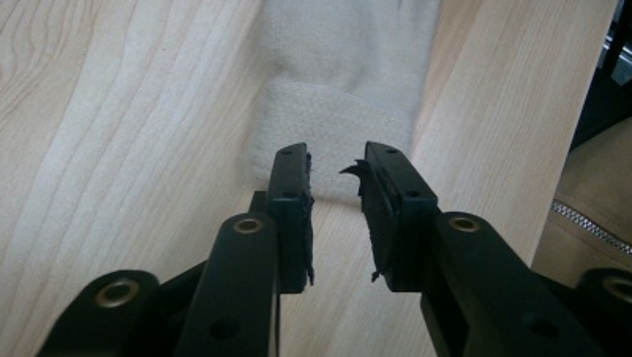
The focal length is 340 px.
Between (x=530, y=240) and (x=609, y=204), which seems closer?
(x=530, y=240)

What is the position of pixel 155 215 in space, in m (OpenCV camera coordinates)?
(-0.074, 0.017, 0.157)

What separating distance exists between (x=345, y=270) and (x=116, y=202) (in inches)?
4.39

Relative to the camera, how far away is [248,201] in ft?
0.541

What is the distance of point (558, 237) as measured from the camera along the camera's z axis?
223mm

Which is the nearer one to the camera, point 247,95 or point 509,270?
point 509,270

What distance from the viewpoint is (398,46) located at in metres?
0.180

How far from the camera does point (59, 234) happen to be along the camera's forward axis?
0.149 meters

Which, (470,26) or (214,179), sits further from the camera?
(470,26)

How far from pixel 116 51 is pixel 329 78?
106 millimetres

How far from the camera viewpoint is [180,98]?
0.551ft

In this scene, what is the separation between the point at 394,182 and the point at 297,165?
0.093ft

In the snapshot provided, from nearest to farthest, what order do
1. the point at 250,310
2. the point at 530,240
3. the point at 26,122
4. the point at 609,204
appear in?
1. the point at 250,310
2. the point at 26,122
3. the point at 530,240
4. the point at 609,204

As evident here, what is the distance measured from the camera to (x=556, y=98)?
20.2cm

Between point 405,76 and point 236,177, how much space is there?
102 mm

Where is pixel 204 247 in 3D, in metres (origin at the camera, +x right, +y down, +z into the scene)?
(-0.052, 0.032, 0.158)

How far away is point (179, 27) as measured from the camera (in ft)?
0.571

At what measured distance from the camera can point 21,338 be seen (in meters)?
0.141

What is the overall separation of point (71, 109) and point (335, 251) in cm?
14.2

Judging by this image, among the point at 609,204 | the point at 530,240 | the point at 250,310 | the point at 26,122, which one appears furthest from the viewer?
the point at 609,204

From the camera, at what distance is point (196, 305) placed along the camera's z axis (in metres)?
0.056

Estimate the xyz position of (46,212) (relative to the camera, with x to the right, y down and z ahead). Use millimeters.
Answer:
(-120, 15, 150)

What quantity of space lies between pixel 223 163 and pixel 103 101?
0.210 feet
